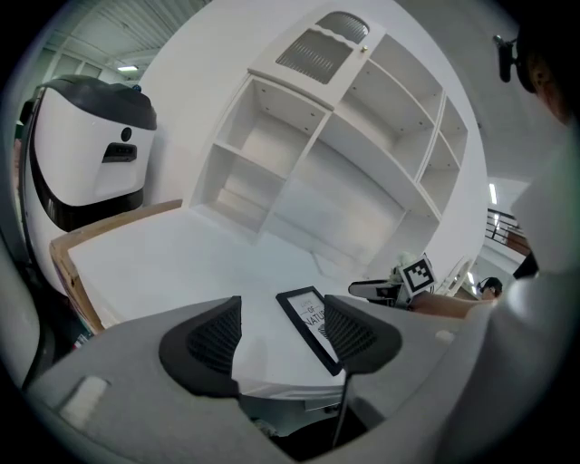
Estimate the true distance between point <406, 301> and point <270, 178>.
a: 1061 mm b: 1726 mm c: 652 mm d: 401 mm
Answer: c
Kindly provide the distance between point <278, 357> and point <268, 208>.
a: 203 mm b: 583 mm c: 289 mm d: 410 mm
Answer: b
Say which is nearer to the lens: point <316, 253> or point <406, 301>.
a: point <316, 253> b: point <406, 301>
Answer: b
